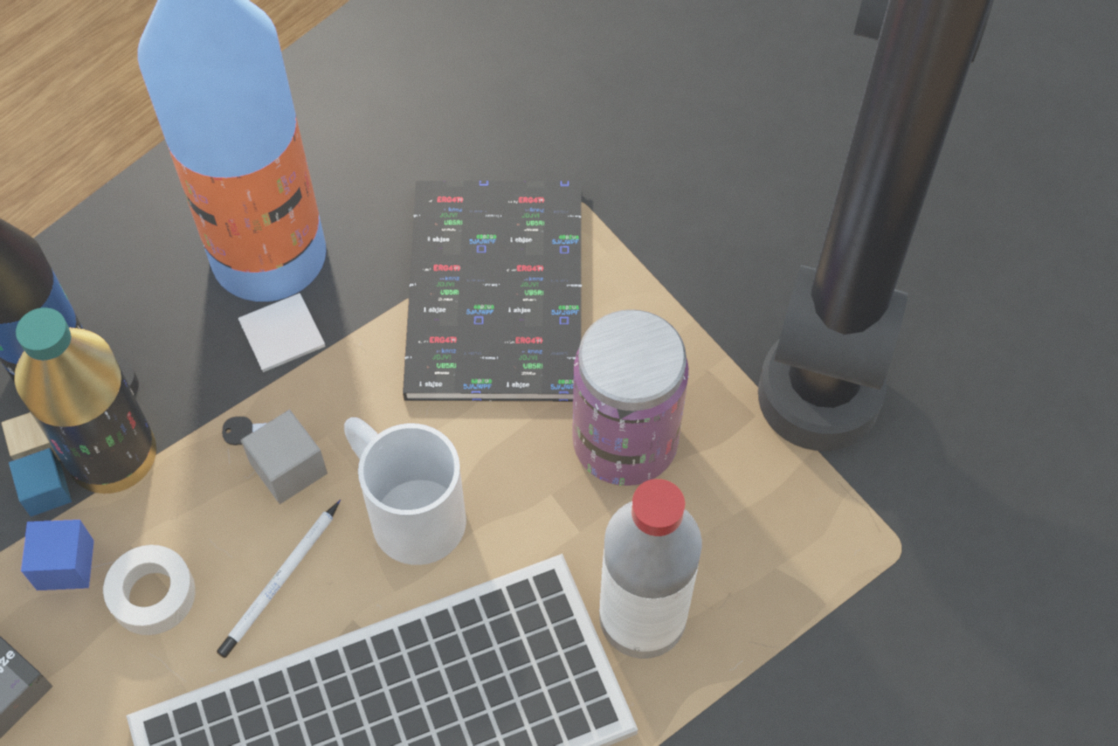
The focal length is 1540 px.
The vector from the block near column 58, row 555 to the bottle near column 649, row 571 has a length of 40 centimetres.
Between the bottle near column 649, row 571 and the spot at pixel column 851, row 113, the object deeper in the scene is the spot at pixel column 851, row 113.
The camera is separated from the block near column 58, row 555 by 101 centimetres.
The scene depth at the spot at pixel column 627, row 369 is 98 centimetres.
Relative to the camera, the spot at pixel column 561, row 357 sits at a depth of 111 centimetres.
